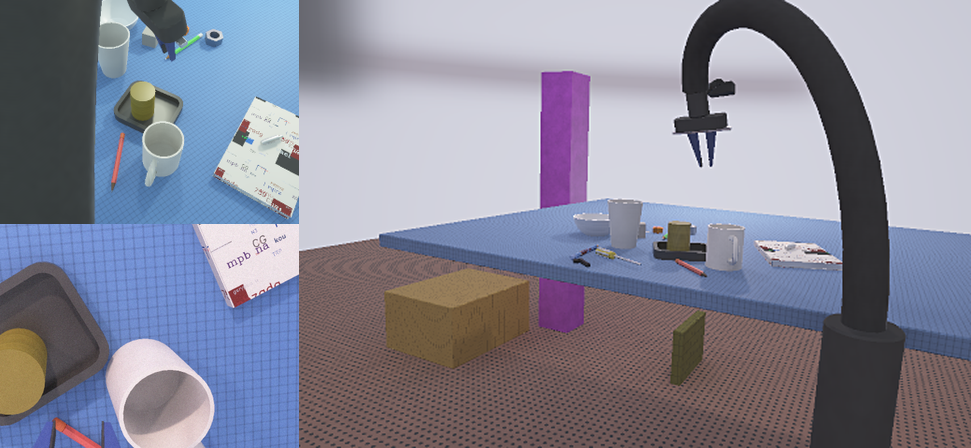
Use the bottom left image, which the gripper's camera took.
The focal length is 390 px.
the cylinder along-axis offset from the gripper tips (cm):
10
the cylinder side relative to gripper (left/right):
left
